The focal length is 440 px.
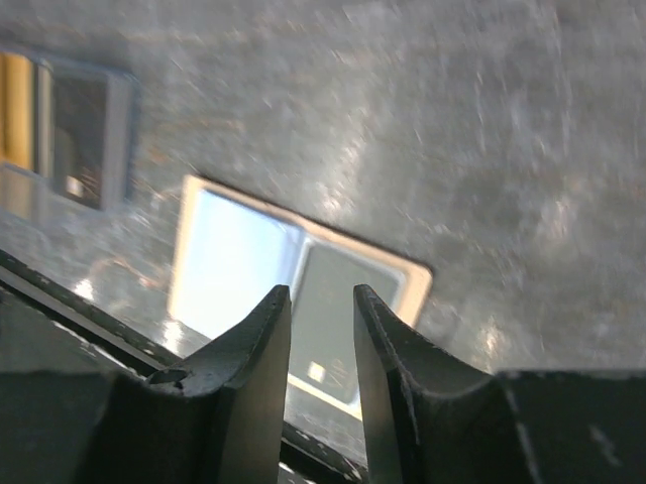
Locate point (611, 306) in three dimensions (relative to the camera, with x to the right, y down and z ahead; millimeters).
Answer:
(134, 30, 199)

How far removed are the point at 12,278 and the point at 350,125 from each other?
13.30 inches

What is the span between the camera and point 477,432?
39 mm

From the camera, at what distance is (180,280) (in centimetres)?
29.6

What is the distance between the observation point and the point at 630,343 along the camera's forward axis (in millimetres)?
200

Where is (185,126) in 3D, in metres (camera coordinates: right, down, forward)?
(-0.085, -0.072, 0.270)

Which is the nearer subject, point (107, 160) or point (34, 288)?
point (107, 160)

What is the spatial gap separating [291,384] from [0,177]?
11.40 inches

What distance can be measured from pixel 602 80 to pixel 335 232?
5.61 inches

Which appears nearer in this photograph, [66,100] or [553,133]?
[553,133]

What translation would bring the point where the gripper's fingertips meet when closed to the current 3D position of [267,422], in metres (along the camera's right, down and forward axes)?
(-0.011, 0.019, -0.061)

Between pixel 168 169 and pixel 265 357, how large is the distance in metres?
0.227

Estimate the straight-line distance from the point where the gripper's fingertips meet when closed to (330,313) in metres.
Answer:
0.099

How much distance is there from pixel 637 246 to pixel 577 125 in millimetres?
60

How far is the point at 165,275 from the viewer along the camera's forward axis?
1.001ft

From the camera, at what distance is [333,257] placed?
0.806ft

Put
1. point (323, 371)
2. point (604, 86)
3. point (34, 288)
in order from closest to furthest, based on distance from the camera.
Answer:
point (604, 86), point (323, 371), point (34, 288)

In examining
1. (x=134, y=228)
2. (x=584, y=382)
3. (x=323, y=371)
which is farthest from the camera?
(x=134, y=228)

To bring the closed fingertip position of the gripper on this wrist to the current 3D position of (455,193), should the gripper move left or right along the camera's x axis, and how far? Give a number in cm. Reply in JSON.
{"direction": "right", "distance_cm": 6.6}

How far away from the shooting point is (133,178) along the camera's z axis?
0.971ft

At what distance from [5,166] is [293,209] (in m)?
0.257

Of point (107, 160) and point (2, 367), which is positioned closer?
point (107, 160)

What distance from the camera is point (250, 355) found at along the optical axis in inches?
3.35

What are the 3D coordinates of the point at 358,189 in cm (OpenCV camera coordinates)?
(1.9, -2.9, 23.5)

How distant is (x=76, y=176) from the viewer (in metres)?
0.287

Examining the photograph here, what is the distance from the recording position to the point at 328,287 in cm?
24.5

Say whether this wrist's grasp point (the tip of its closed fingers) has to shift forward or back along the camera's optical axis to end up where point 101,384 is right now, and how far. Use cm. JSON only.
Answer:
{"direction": "back", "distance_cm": 11.7}
